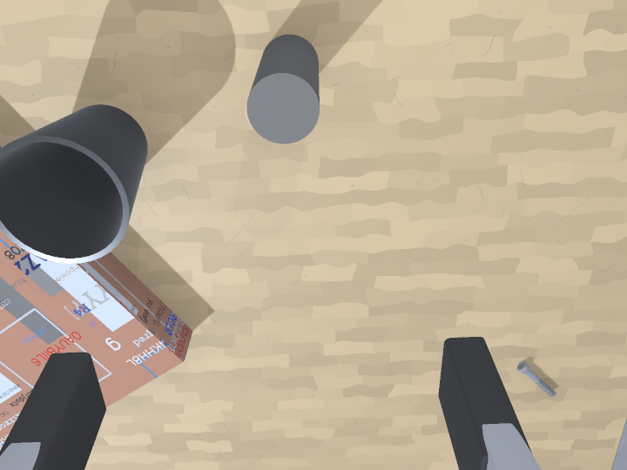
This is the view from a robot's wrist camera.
<question>What's the lateral misalignment of the bolt relative to the jaws? Tell me briefly.</question>
<answer>Maybe 17.6 cm right.</answer>
<question>how far sideways is the cup from the tool tip
Tell me briefly.</question>
<answer>12.2 cm left, more or less.</answer>
<question>How far past the fingertips, in the pointing direction, is the cup? Tell me briefly.</question>
<answer>Roughly 20.5 cm.</answer>
<question>how far left-right is the cylinder relative to the hand
Tell me briefly.</question>
<answer>0.2 cm right or so.</answer>
<question>What's the left-right and up-down distance between where the gripper is pointing and the spot at pixel (441,445)? Tell me briefly.</question>
<answer>Approximately 11.8 cm right and 28.8 cm down.</answer>
<question>Looking through the gripper camera, what's the vertical distance between the gripper's aim line and the cylinder? Tell me briefly.</question>
<answer>Go 2.2 cm up.</answer>
